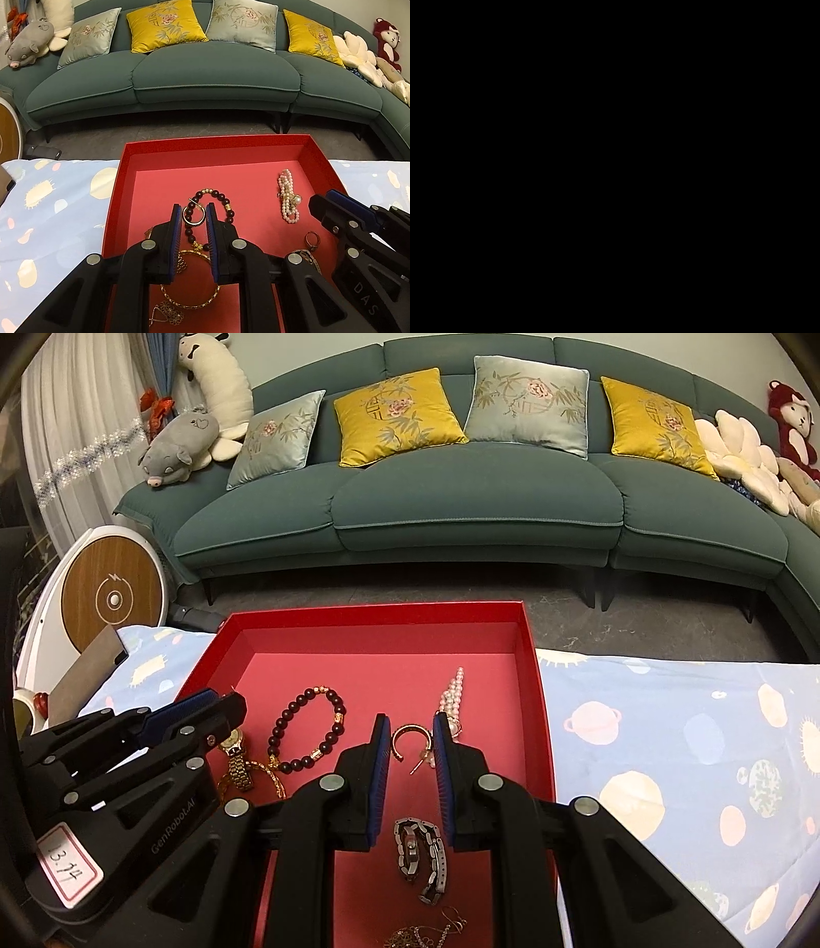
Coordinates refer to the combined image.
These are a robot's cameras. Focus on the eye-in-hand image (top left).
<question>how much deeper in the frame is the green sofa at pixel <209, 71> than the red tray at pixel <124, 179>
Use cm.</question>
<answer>43.5 cm</answer>
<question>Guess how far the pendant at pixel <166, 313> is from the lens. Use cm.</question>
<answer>11.8 cm</answer>
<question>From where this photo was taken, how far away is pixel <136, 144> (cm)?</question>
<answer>19.5 cm</answer>
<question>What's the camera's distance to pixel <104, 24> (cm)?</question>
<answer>71.0 cm</answer>
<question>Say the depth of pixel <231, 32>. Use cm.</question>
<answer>80.5 cm</answer>
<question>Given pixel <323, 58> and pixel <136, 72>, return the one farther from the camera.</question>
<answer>pixel <323, 58></answer>
